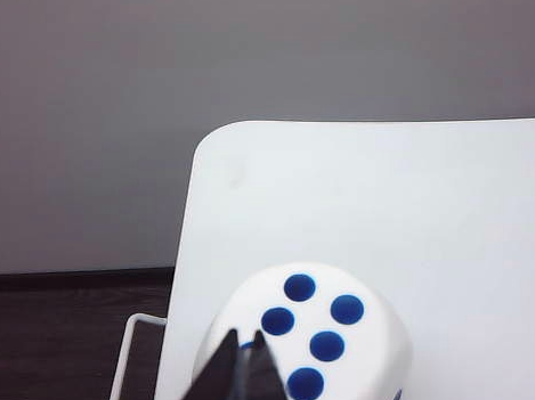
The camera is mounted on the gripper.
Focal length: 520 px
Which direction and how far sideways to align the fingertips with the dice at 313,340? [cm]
1.7 centimetres right
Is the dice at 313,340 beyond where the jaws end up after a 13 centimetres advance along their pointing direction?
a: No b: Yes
a
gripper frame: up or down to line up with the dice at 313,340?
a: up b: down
b
